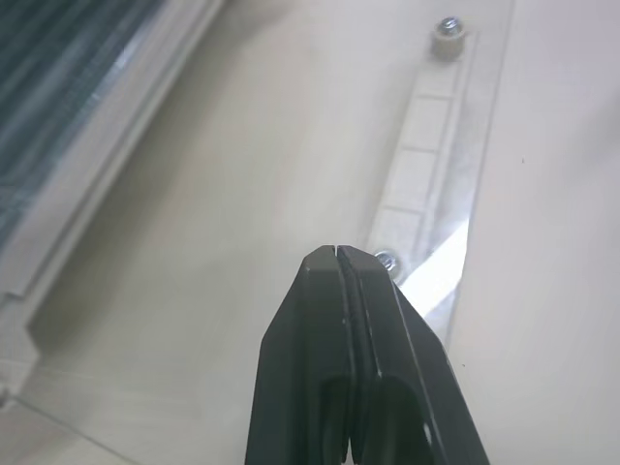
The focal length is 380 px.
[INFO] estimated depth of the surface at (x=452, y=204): 14 centimetres
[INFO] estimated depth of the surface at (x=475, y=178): 15 centimetres
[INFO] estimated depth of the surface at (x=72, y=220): 13 centimetres
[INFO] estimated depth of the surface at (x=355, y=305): 7 centimetres
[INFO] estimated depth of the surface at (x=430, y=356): 6 centimetres
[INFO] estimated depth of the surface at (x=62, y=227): 13 centimetres
